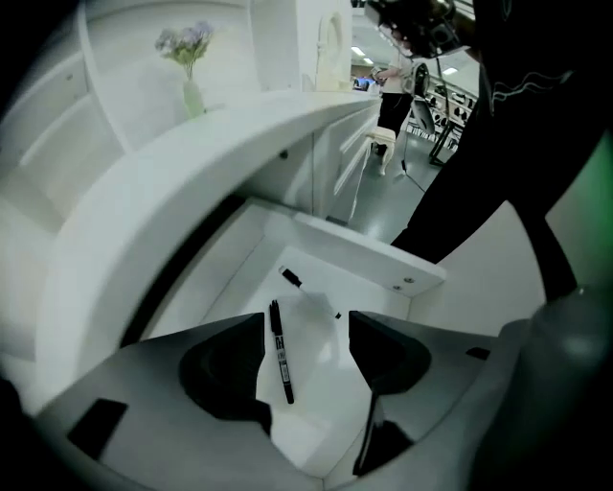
[request] I wonder if the spot at pixel 186,275 is further away from the camera than the black pen at 280,350. (Y/N)
[reply] N.
[request] What's the camera's distance to the open drawer at 231,279? Roughly is fine.
[reply] Roughly 23 centimetres.
[request] how far the black pen at 280,350 from the dark cap at 289,279
Roughly is fine.
[reply] Roughly 11 centimetres.
[request] For this image, determine the depth of the dark cap at 289,279. Roughly is fine.
[reply] Roughly 23 centimetres.
[request] Verify: the spot at pixel 364,136 has smaller depth from the camera than the spot at pixel 306,242. (Y/N)
[reply] N.
[request] In terms of distance from the camera, does the spot at pixel 269,157 exceed the spot at pixel 275,200? (Y/N)
[reply] N.
[request] When you look at this photo, can you tell me which of the two, the spot at pixel 341,123 or the spot at pixel 400,218, is positioned farther away from the camera that took it?
[reply] The spot at pixel 400,218.
